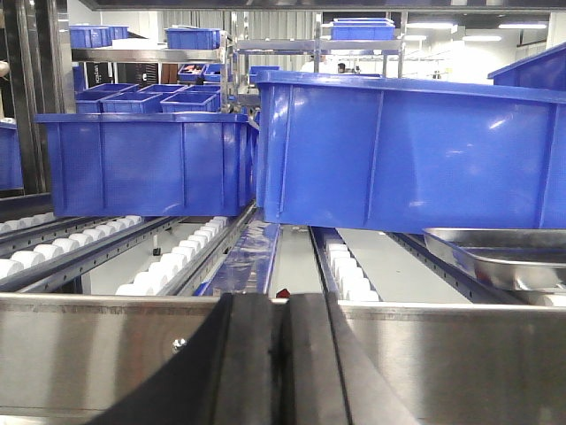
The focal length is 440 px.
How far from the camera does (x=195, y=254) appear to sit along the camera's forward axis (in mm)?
489

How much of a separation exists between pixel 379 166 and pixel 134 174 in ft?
1.344

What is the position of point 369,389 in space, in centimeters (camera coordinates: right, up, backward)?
(1.6, -3.2, -7.2)

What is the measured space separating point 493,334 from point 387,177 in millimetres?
296

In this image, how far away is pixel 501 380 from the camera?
0.232m

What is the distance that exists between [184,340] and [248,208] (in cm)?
60.9

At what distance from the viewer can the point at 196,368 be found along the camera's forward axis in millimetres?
76

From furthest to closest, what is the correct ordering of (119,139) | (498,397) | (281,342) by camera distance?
(119,139), (498,397), (281,342)

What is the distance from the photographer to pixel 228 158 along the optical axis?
2.356 feet

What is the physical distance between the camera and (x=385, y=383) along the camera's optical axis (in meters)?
0.073

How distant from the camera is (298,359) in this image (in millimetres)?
80

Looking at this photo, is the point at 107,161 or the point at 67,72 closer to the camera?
the point at 107,161

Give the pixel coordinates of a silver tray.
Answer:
(500, 255)

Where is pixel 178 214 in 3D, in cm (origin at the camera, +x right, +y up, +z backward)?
(-15.8, -3.5, -73.3)

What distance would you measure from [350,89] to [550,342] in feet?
1.048

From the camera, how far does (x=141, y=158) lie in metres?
0.714

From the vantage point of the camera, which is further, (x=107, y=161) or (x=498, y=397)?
(x=107, y=161)

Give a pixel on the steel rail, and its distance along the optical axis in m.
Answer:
(106, 353), 0.236 m

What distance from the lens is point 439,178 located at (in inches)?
20.27
